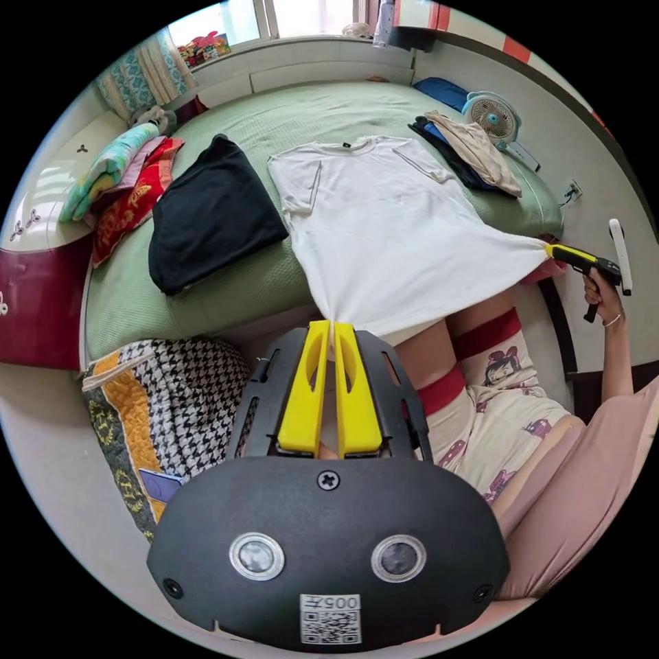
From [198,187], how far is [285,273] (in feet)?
1.26

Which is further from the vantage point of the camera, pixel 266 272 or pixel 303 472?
pixel 266 272

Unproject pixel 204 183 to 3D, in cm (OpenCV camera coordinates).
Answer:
(-35.8, -42.0, 36.4)

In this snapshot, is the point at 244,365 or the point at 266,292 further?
the point at 244,365

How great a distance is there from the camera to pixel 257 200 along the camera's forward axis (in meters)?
0.38

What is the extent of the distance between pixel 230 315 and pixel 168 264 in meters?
0.20

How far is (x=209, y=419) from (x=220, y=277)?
0.42m

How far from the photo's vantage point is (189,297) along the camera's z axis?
15.55 inches

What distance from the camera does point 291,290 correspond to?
1.484 feet

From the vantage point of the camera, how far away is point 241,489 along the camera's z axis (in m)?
0.04

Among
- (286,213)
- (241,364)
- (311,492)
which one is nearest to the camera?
(311,492)

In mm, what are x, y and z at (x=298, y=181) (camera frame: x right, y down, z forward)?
(-93, -412, 419)

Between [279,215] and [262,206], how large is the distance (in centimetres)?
4.7

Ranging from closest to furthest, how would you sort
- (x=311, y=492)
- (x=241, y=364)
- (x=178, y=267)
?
1. (x=311, y=492)
2. (x=178, y=267)
3. (x=241, y=364)

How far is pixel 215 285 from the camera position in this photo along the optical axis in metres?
0.41

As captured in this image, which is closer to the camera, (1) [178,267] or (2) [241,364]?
(1) [178,267]

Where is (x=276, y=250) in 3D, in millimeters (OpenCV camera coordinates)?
(-134, -200, 421)

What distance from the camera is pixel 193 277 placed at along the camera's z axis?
0.34 m

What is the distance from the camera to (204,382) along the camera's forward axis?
1.743ft

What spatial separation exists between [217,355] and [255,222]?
1.494 ft

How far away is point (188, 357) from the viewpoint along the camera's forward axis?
475 millimetres

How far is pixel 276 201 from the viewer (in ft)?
1.41

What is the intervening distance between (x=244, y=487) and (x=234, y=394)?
0.69m
